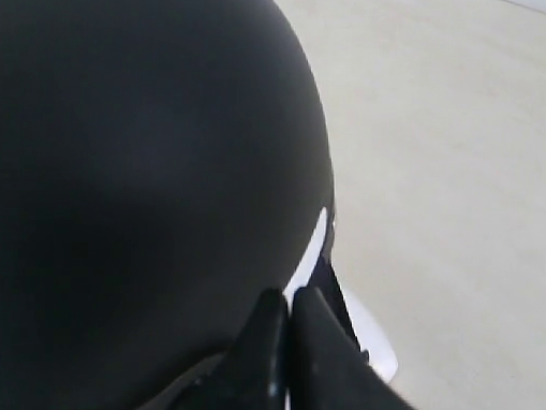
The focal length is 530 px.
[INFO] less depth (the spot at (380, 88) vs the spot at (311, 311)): The spot at (311, 311).
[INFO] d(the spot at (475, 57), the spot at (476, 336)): 12 inches.
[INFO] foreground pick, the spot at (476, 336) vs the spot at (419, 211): The spot at (476, 336).
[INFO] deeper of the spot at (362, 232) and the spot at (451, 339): The spot at (362, 232).
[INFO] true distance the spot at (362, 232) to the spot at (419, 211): 2 inches.
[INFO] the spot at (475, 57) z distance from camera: 22 inches.
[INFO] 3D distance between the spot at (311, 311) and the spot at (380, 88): 21 inches.
